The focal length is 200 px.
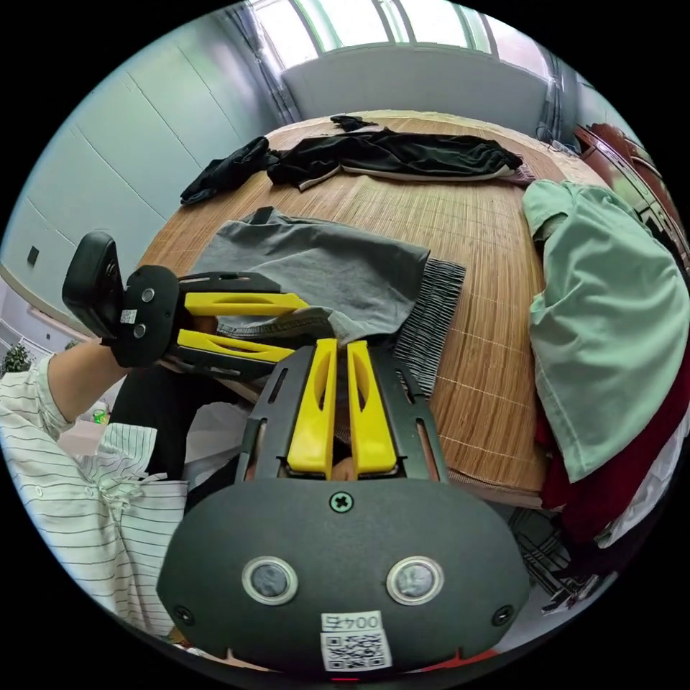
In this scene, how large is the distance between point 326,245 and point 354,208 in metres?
0.17

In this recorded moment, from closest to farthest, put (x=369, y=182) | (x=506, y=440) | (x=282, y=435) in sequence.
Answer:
(x=282, y=435) < (x=506, y=440) < (x=369, y=182)

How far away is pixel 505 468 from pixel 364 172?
67.3 cm

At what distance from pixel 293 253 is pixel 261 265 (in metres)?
0.06

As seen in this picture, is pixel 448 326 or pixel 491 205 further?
pixel 491 205

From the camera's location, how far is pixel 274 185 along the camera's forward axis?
499 millimetres

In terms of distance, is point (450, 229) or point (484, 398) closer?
point (484, 398)

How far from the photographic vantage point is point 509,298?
243mm

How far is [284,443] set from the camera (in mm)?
64

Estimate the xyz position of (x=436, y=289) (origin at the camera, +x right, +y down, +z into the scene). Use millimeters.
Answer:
(121, -79, 239)

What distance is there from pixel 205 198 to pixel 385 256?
1.02 m

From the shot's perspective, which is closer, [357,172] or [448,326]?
[448,326]

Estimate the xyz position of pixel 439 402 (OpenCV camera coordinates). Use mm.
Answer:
(119, 65, 228)

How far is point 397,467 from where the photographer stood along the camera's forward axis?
6.1cm

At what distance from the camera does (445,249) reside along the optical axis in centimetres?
29.7

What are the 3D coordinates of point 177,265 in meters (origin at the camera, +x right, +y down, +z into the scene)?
(-0.561, -0.283, 0.498)

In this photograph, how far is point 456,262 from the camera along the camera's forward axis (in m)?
0.28

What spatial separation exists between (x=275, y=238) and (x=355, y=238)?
18.8cm

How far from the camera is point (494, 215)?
0.30 m

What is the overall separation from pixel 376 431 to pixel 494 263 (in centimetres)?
36.1

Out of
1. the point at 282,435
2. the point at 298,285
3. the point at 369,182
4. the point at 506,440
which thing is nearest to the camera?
the point at 282,435

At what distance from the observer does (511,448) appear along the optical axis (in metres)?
0.18

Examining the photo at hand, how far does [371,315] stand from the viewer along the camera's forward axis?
0.798 ft
